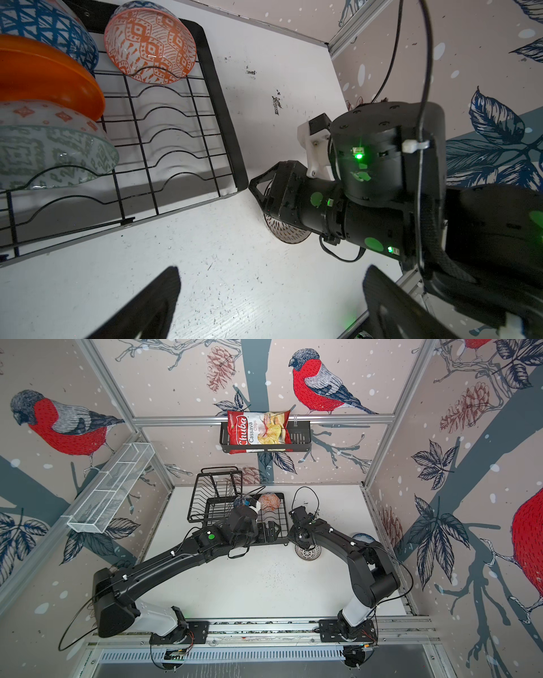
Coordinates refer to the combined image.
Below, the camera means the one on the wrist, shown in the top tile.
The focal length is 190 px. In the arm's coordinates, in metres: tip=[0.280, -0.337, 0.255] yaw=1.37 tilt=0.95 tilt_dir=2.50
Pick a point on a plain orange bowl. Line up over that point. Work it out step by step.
Plain orange bowl: pixel (44, 76)
Going straight down, the gripper lands at: (187, 254)
Offset right in the picture: about -0.175 m
Offset up in the picture: about 0.166 m
Picture right, in the arm's axes = (cos(yaw), sin(yaw)) = (cos(1.37), sin(1.37)) = (0.199, 0.980)
Picture up, in the arm's axes = (-sin(yaw), cos(yaw)) = (-0.980, 0.199)
Move = offset right * picture right + offset up * picture up = -0.175 * (0.199, 0.980) + 0.166 * (-0.980, 0.199) = (-0.198, -0.138) m
Target = tip + move = (0.280, -0.337) + (-0.198, -0.138) = (0.082, -0.475) m
Length of the move = sqrt((-0.198)^2 + (-0.138)^2) = 0.241 m
Already lined up (within 0.02 m)? 0.241 >= 0.02, so no
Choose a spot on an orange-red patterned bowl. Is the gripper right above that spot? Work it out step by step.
Orange-red patterned bowl: pixel (150, 44)
Going straight down, the gripper lands at: (187, 254)
Offset right in the picture: about -0.104 m
Offset up in the picture: about 0.299 m
Picture right, in the arm's axes = (cos(yaw), sin(yaw)) = (cos(1.37), sin(1.37)) = (0.199, 0.980)
Picture up, in the arm's axes = (-sin(yaw), cos(yaw)) = (-0.980, 0.199)
Move = offset right * picture right + offset up * picture up = -0.104 * (0.199, 0.980) + 0.299 * (-0.980, 0.199) = (-0.314, -0.042) m
Target = tip + move = (0.280, -0.337) + (-0.314, -0.042) = (-0.034, -0.379) m
Length of the move = sqrt((-0.314)^2 + (-0.042)^2) = 0.317 m
Lined up (within 0.02 m)? 0.317 >= 0.02, so no
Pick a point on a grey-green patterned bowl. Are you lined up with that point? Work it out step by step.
Grey-green patterned bowl: pixel (53, 155)
Going straight down, the gripper lands at: (187, 254)
Offset right in the picture: about -0.148 m
Offset up in the picture: about 0.091 m
Picture right, in the arm's axes = (cos(yaw), sin(yaw)) = (cos(1.37), sin(1.37)) = (0.199, 0.980)
Picture up, in the arm's axes = (-sin(yaw), cos(yaw)) = (-0.980, 0.199)
Move = offset right * picture right + offset up * picture up = -0.148 * (0.199, 0.980) + 0.091 * (-0.980, 0.199) = (-0.119, -0.127) m
Target = tip + move = (0.280, -0.337) + (-0.119, -0.127) = (0.161, -0.464) m
Length of the move = sqrt((-0.119)^2 + (-0.127)^2) = 0.174 m
Lined up (within 0.02 m)? 0.174 >= 0.02, so no
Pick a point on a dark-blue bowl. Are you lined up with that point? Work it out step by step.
Dark-blue bowl: pixel (44, 26)
Going straight down, the gripper lands at: (187, 254)
Offset right in the picture: about -0.186 m
Offset up in the picture: about 0.217 m
Picture right, in the arm's axes = (cos(yaw), sin(yaw)) = (cos(1.37), sin(1.37)) = (0.199, 0.980)
Picture up, in the arm's axes = (-sin(yaw), cos(yaw)) = (-0.980, 0.199)
Move = offset right * picture right + offset up * picture up = -0.186 * (0.199, 0.980) + 0.217 * (-0.980, 0.199) = (-0.250, -0.139) m
Target = tip + move = (0.280, -0.337) + (-0.250, -0.139) = (0.030, -0.476) m
Length of the move = sqrt((-0.250)^2 + (-0.139)^2) = 0.286 m
Lined up (within 0.02 m)? 0.286 >= 0.02, so no
